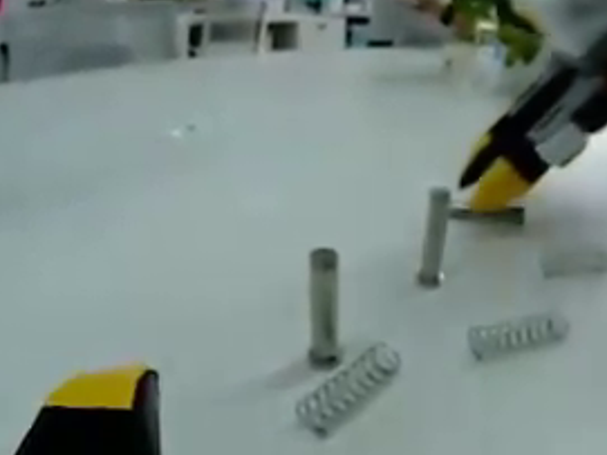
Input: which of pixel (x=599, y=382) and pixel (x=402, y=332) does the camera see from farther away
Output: pixel (x=402, y=332)
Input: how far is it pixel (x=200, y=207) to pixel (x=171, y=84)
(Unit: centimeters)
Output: 55.5cm
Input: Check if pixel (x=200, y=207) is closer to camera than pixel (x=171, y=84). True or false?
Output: true
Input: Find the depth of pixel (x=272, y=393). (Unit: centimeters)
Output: 20.3cm
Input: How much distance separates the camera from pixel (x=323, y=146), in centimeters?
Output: 51.2cm
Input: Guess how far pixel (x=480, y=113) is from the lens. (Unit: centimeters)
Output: 66.5cm
